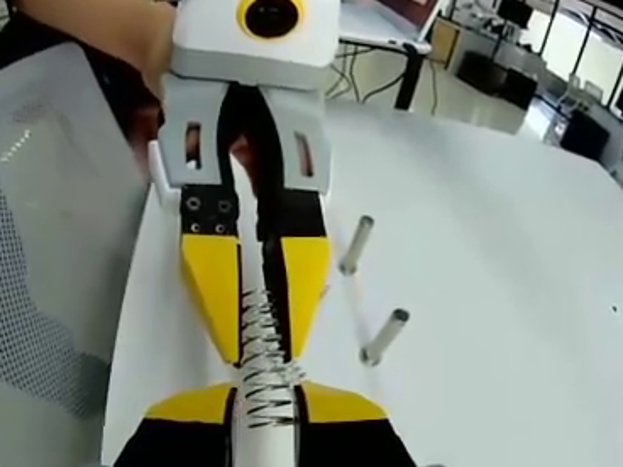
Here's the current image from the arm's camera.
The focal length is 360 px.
3D dist the spring near x=266, y=334 to point x=22, y=98 ... 238 millimetres.
the spring near x=266, y=334 range from camera ... 126 millimetres.
camera depth of point x=424, y=104 ... 3140 millimetres.
point x=114, y=400 depth from viewpoint ... 185 millimetres.
point x=264, y=75 depth estimate ... 157 millimetres.
point x=190, y=274 depth from viewpoint ... 124 millimetres.
camera range to point x=75, y=131 ... 242 millimetres.
real distance point x=75, y=131 to point x=187, y=208 ... 200 millimetres.
